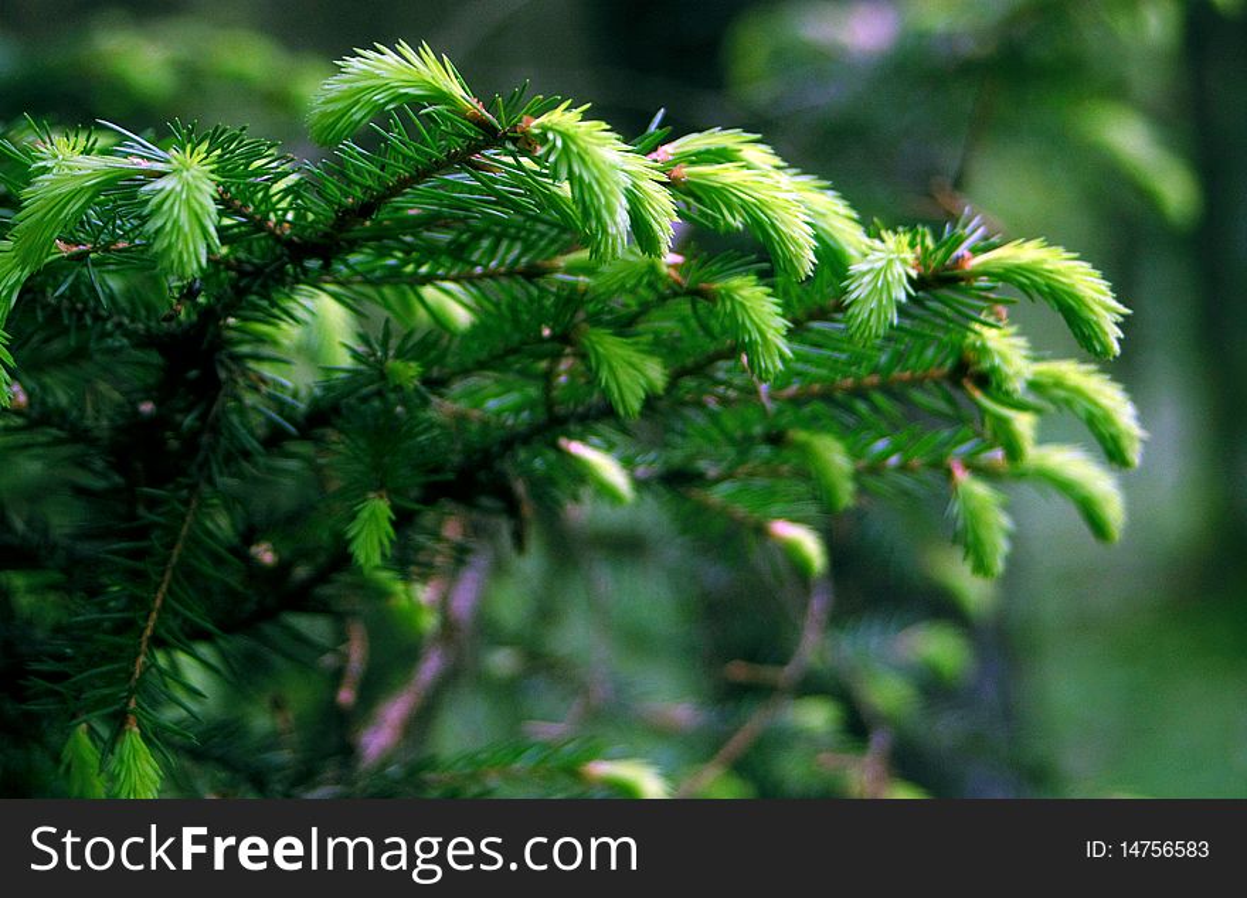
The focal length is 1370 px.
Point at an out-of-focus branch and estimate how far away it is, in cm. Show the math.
Position in the image: (430, 660)
Endpoints: (367, 765), (492, 553)
Size in pixels = √((492 - 367)² + (765 - 553)²) = 246 px
Real size ≈ 10.0 cm
Depth = focal length × real size / size in pixels = 1370 × 10.0 / 246 = 55.7 cm
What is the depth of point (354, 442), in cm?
37.0
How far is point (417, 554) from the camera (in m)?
0.405
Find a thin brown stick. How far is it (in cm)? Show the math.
Position in the image: (160, 604)
Endpoints: (126, 723), (197, 487)
Size in pixels = √((197 - 126)² + (723 - 487)²) = 246 px
Real size ≈ 6.3 cm
Depth = focal length × real size / size in pixels = 1370 × 6.3 / 246 = 35.1 cm
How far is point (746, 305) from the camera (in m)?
0.341
